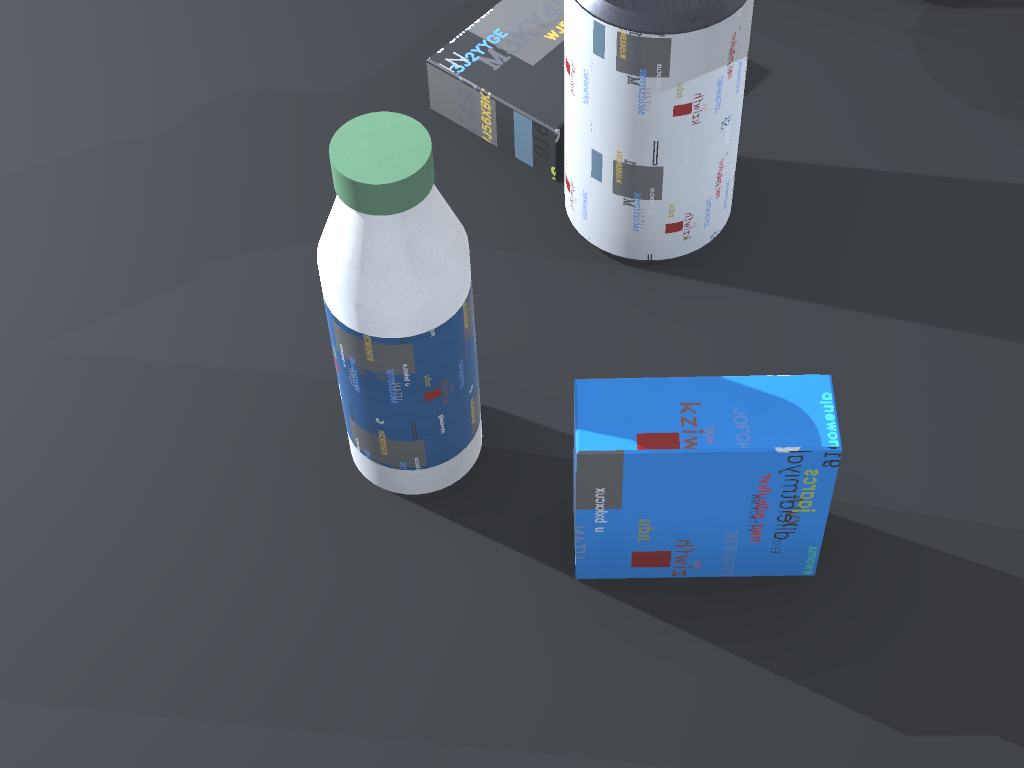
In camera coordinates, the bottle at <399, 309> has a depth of 0.514 meters.
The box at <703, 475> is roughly 0.081 meters across.
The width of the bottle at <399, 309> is 0.046 meters.
